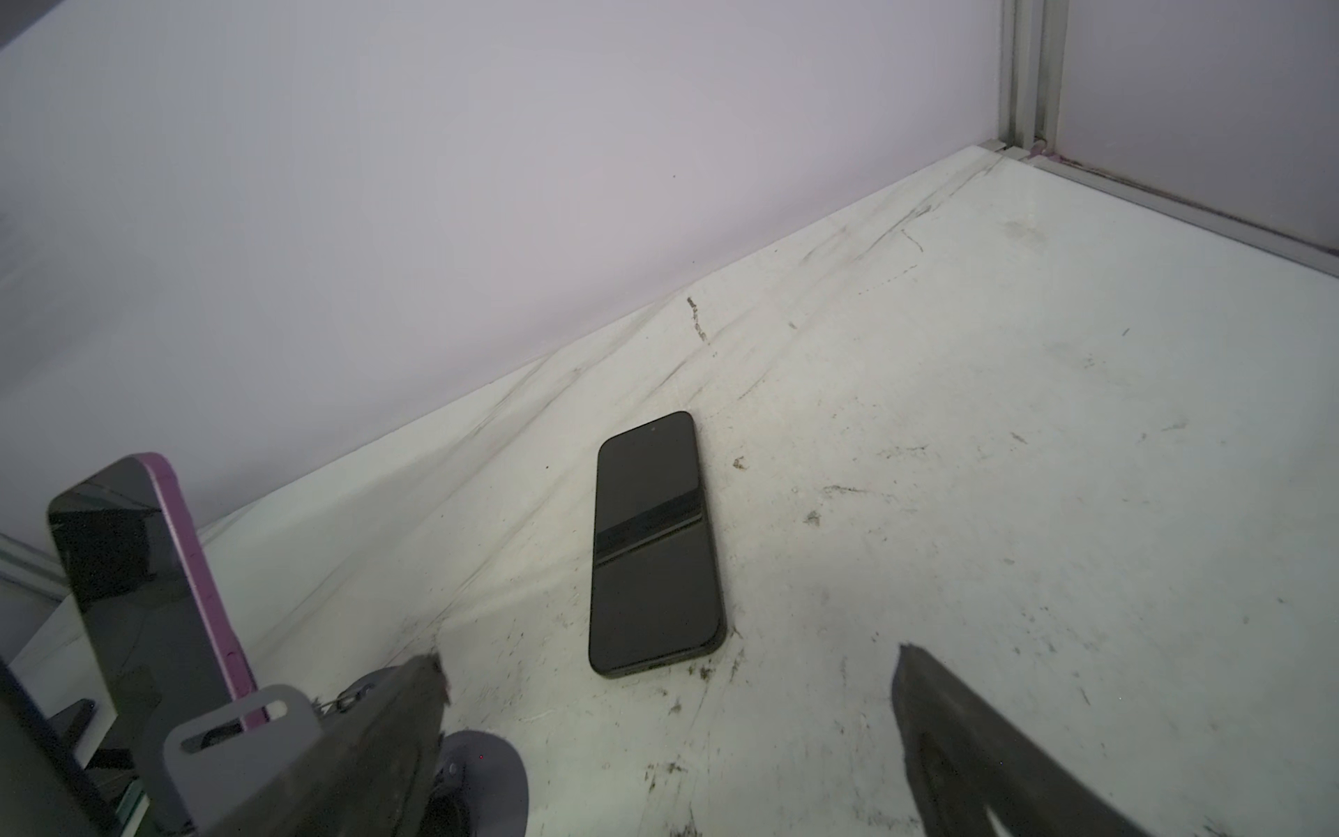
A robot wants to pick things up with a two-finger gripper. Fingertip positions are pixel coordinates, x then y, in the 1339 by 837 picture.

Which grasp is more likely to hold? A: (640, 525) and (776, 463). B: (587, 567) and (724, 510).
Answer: B

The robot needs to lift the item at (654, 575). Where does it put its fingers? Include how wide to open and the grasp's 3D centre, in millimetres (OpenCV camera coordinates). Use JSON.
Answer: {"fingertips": [[585, 549], [725, 502]], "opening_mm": 90, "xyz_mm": [-5, 68, 276]}

